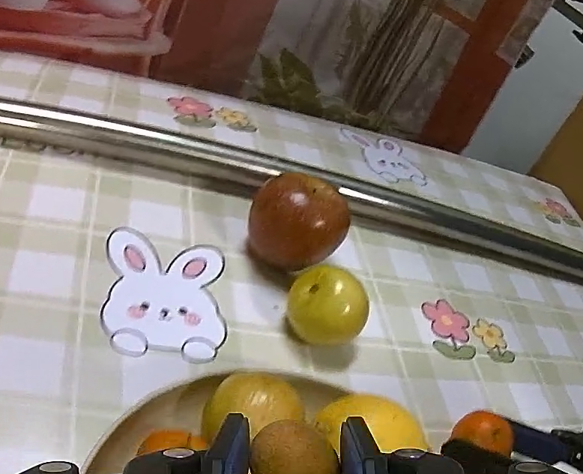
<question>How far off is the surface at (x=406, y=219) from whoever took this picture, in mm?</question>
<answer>453 millimetres.</answer>
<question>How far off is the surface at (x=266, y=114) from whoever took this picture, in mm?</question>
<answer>538 millimetres.</answer>
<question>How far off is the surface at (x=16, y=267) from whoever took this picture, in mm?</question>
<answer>286 millimetres.</answer>
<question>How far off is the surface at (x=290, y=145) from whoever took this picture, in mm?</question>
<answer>505 millimetres.</answer>
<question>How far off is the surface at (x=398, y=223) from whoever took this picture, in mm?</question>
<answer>457 millimetres.</answer>
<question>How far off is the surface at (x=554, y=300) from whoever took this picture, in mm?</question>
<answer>487 millimetres.</answer>
